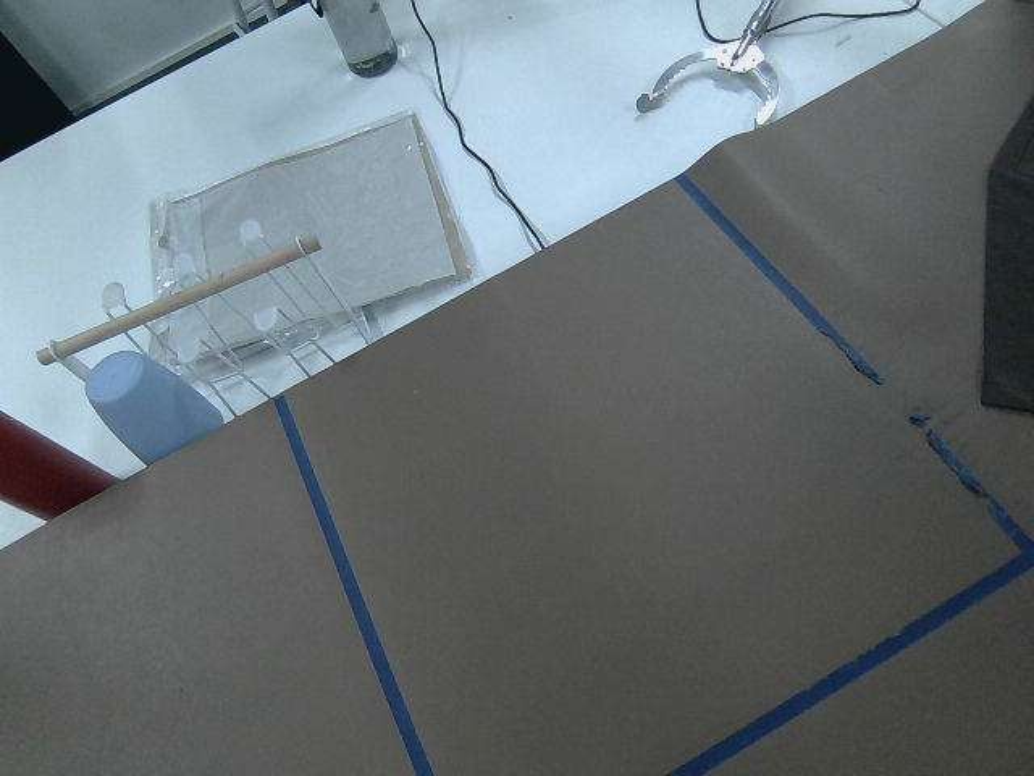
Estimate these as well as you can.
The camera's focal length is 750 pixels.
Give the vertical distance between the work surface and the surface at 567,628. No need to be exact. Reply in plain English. Its height is 0 inches.
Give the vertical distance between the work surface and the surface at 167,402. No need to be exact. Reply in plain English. Its height is 1 inch.
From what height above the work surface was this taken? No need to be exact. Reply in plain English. The camera is at 20 inches.
